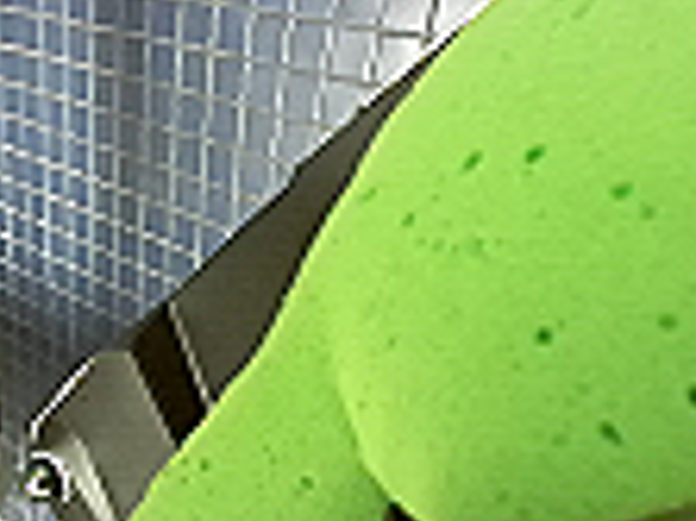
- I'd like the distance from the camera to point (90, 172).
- 31.8 inches
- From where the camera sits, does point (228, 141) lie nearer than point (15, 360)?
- Yes
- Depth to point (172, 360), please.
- 17.3 inches
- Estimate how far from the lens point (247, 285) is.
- 15.7 inches
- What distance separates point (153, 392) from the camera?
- 16.6 inches
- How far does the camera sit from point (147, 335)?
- 17.2 inches
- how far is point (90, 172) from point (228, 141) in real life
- 10.7 inches
